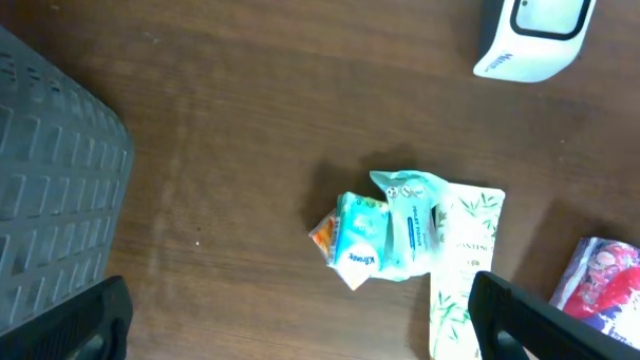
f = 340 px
Viewing the camera frame correctly, on which side of the gripper is the packet @ <413, 188>, right or left?
right
Tapping the grey crate @ <50, 148> on its right edge sends it which way, away from the centre or toward the centre of the image?
away from the centre
